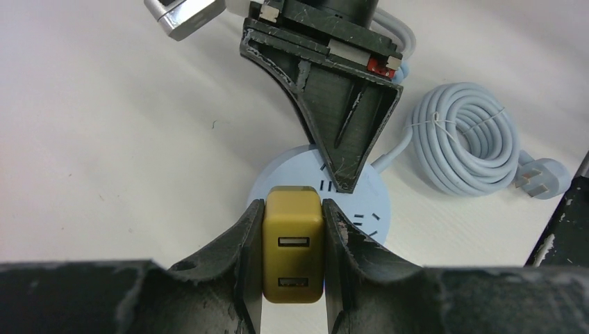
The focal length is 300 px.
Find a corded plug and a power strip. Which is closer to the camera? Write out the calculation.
Corded plug: at (542, 175), depth ≈ 27.7 cm
Power strip: at (297, 168), depth ≈ 20.6 cm
Compare the depths: 20.6 < 27.7
Closer to the camera: power strip
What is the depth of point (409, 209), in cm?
28.0
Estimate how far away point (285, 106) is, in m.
0.314
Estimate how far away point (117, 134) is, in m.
0.293
